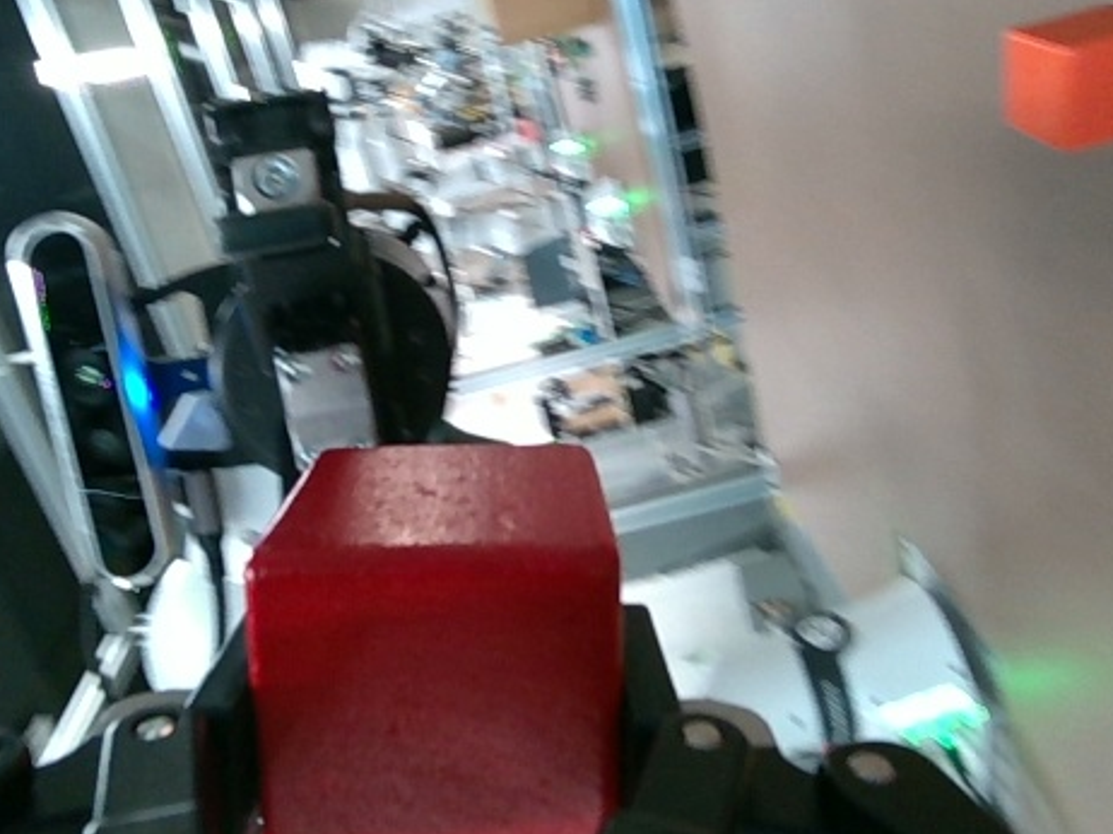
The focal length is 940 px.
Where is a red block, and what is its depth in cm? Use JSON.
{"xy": [434, 586], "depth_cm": 11.7}
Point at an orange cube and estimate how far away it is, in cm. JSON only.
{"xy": [1094, 73], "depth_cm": 40.6}
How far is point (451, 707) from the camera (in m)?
0.118
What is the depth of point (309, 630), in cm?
11.8
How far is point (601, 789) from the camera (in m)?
0.119
